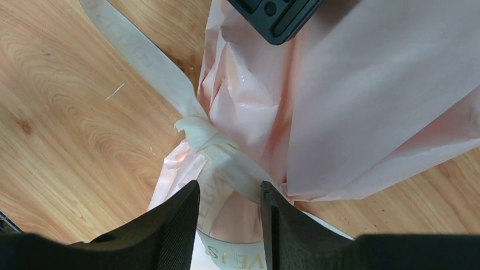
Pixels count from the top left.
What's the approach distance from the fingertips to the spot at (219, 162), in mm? 9
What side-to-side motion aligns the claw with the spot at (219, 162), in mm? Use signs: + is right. -6
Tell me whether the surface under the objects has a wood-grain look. Yes, the surface has a wood-grain look.
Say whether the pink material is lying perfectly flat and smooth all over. No, it is creased and bunched up in places.
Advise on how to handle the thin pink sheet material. Pinch a loose fold gently and lift slowly so the thin material doesn't tear.
